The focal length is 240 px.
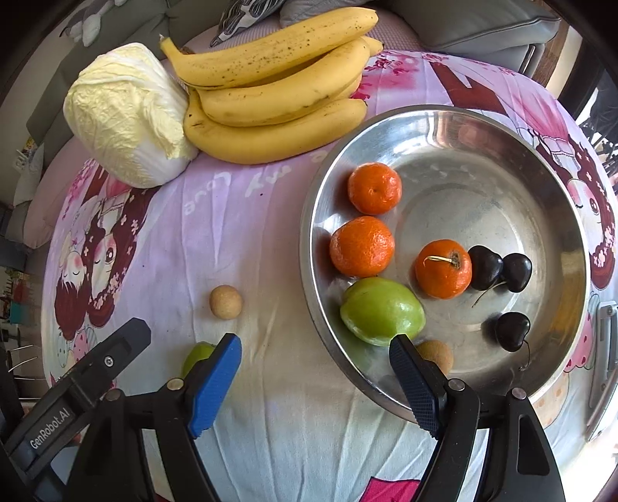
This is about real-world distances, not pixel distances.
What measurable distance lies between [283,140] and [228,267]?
0.118m

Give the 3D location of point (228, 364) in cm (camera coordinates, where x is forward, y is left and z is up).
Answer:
(9.6, 3.8, -4.1)

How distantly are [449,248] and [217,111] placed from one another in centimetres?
20.2

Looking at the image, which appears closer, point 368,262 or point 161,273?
point 368,262

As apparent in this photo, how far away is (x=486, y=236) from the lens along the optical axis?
0.148 m

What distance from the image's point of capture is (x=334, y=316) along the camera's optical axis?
13.6 cm

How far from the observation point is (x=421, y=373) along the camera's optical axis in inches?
3.06

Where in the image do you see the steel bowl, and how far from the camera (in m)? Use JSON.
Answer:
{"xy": [482, 192], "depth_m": 0.154}

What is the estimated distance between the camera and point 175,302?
0.613 ft

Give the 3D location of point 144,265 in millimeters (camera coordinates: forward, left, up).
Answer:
(204, 178, 7)

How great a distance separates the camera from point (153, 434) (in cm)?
16.3

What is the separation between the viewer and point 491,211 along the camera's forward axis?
0.491ft

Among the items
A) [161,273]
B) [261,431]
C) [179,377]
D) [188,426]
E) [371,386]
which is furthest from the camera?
[161,273]

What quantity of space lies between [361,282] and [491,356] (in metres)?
0.117

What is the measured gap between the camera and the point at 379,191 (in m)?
0.143

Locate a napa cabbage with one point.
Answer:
(128, 115)

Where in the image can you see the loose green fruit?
[197,355]

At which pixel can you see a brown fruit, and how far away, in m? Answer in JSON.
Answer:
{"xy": [436, 353], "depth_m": 0.124}

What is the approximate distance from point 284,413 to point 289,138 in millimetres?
220

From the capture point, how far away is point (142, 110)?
11.1cm

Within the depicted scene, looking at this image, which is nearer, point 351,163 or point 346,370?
point 346,370
